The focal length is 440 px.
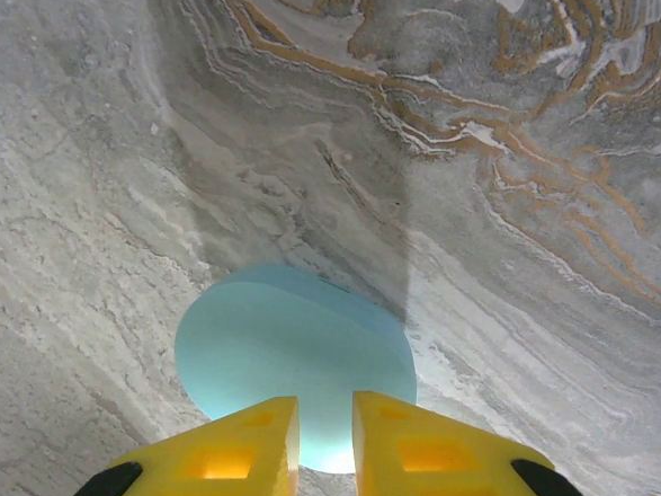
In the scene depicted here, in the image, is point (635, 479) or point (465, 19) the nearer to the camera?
point (465, 19)

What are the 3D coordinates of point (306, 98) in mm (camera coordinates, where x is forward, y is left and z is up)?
(109, 6, 37)

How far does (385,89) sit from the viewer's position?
0.343 feet

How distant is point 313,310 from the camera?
0.318 feet

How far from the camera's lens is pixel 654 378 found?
0.366 feet

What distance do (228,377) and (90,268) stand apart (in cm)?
6.3

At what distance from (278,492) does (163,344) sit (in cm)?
8.8

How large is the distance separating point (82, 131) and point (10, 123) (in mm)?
24

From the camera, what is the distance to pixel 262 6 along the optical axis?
105 mm

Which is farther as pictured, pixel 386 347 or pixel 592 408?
pixel 592 408

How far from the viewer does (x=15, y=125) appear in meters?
0.125

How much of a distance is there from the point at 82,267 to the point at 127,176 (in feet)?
0.113

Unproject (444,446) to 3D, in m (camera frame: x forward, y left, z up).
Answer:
(0.071, -0.018, -0.032)

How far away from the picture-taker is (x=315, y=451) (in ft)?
0.335

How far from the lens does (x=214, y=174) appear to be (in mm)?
118

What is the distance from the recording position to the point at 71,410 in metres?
0.150

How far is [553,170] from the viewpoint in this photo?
10.3cm

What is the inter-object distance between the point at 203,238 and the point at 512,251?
82mm

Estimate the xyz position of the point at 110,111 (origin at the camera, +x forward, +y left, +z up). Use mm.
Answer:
(118, 60, 37)

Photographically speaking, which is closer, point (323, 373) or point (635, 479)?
point (323, 373)

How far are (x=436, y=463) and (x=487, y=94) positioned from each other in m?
0.079
